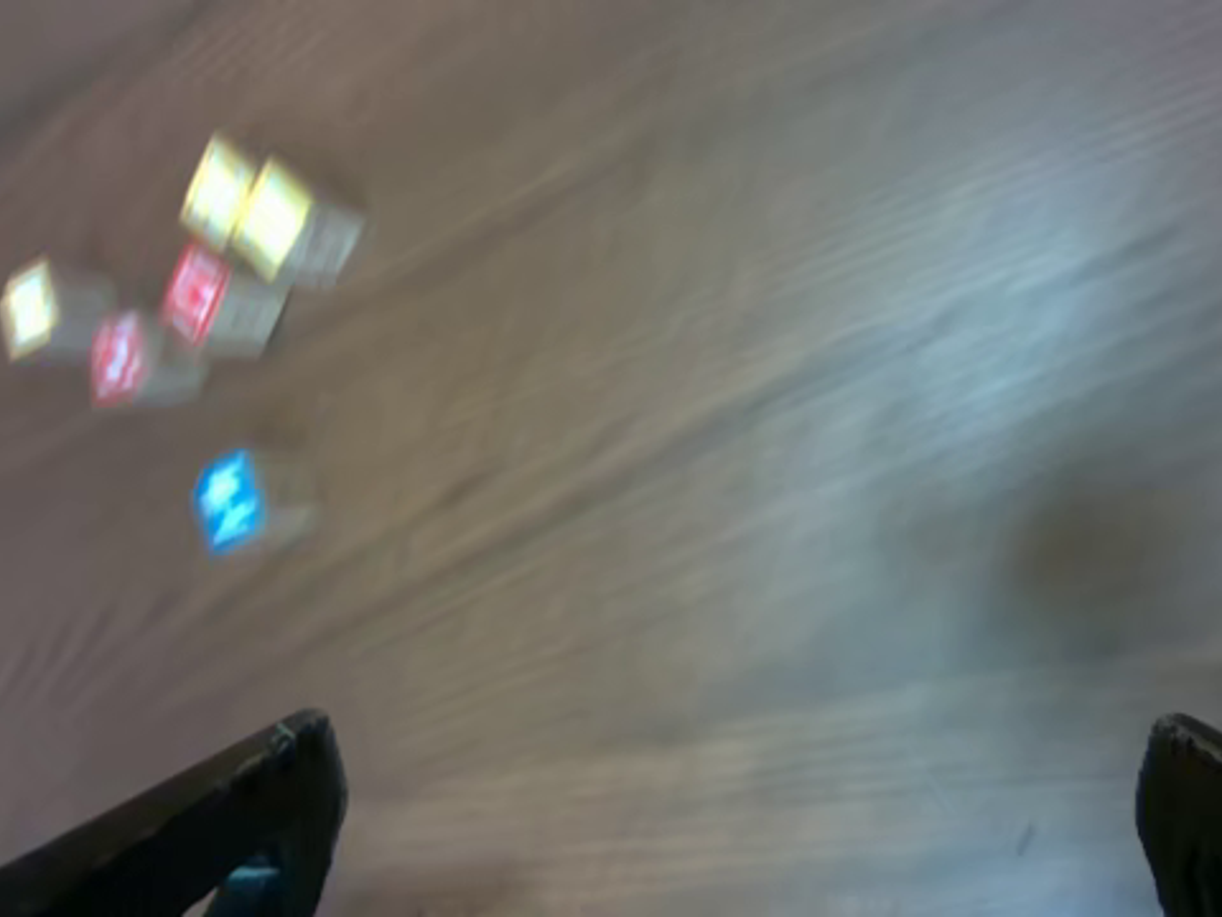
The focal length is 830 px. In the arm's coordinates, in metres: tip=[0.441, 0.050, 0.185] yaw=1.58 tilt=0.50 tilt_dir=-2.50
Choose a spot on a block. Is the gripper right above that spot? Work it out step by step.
Block: pixel (57, 306)
Going straight down, the gripper lands at: (913, 542)
Offset right in the picture ≈ -0.382 m
Offset up in the picture ≈ 0.092 m
Picture right, in the arm's axes = (cos(yaw), sin(yaw)) = (cos(1.58), sin(1.58)) = (-0.009, 1.000)
Picture up, in the arm's axes = (-sin(yaw), cos(yaw)) = (-1.000, -0.009)
Move = offset right × picture right + offset up × picture up = -0.382 × (-0.009, 1.000) + 0.092 × (-1.000, -0.009) = (-0.089, -0.383) m
Target = tip + move = (0.441, 0.050) + (-0.089, -0.383) = (0.352, -0.333) m
Length of the move = √((-0.089)² + (-0.383)²) = 0.393 m
Lined up (within 0.02 m)? 0.393 ≥ 0.02, so no
